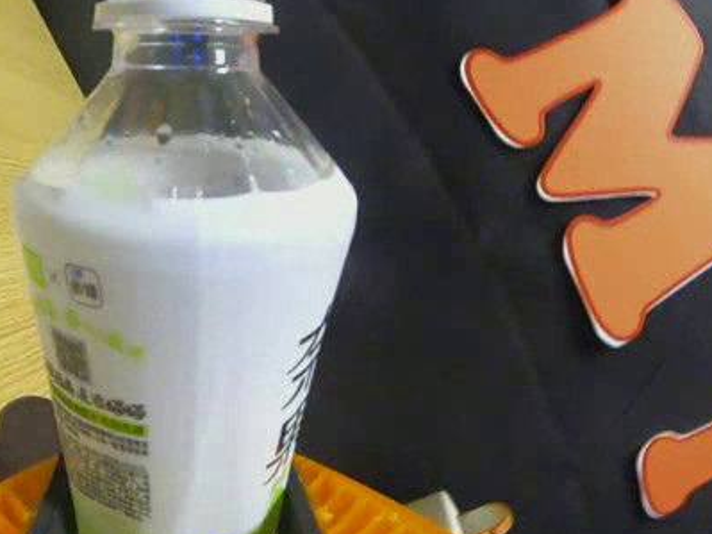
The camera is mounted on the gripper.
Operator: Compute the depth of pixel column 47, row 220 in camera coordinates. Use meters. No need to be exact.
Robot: Around 0.07 meters.
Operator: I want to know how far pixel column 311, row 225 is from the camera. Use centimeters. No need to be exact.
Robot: Around 9 centimeters.
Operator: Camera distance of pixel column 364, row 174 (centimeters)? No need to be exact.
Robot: Around 57 centimeters.
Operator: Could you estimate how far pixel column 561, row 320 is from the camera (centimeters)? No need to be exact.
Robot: Around 56 centimeters.
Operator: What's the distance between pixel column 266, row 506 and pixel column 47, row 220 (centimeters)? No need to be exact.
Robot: Around 9 centimeters.
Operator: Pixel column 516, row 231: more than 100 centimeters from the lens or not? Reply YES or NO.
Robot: NO.
